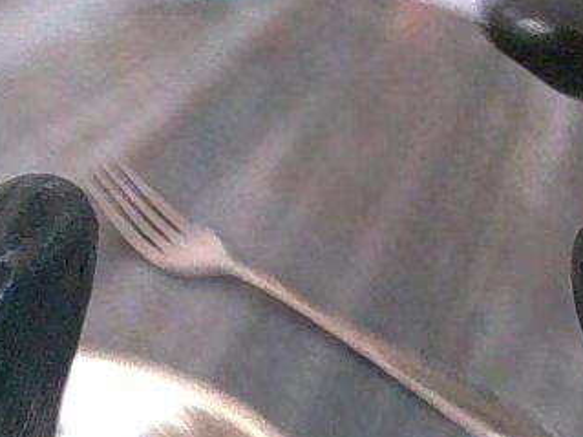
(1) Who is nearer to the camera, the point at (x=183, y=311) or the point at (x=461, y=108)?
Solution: point at (x=183, y=311)
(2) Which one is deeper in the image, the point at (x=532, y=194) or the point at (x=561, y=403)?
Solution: point at (x=532, y=194)
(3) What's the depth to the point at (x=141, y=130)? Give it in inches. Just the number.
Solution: 12.4
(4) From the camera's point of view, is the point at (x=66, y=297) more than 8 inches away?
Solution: no
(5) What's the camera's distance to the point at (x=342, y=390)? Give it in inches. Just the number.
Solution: 8.8
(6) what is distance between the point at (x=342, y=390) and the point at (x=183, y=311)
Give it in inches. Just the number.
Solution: 2.2
